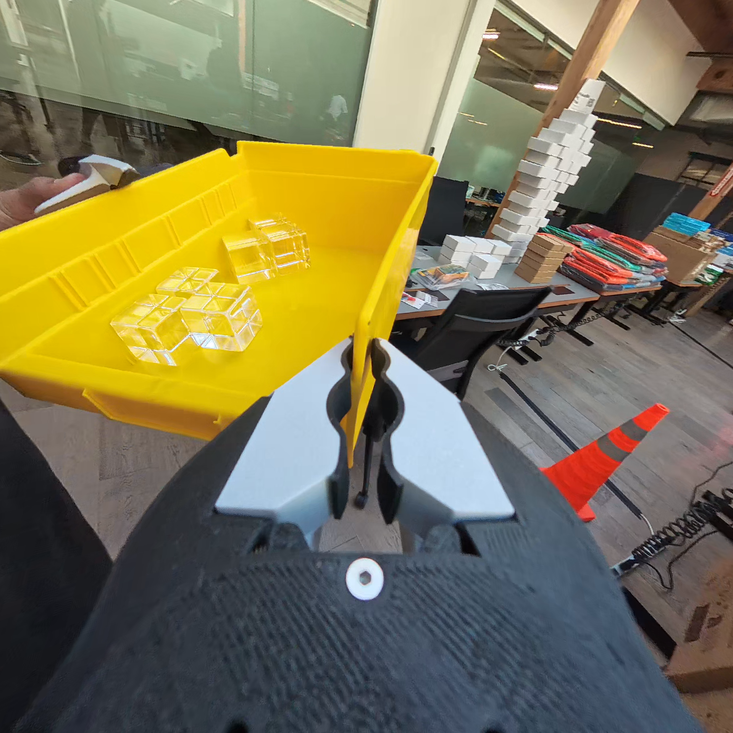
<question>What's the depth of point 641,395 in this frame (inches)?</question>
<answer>108.8 inches</answer>
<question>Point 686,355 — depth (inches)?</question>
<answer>152.4 inches</answer>
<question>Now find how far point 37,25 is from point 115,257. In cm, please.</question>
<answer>311.2 centimeters</answer>
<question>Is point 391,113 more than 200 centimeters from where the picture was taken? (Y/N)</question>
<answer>Y</answer>
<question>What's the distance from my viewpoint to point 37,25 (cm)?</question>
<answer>183.7 centimeters</answer>
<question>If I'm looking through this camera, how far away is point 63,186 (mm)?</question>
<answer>203 millimeters</answer>
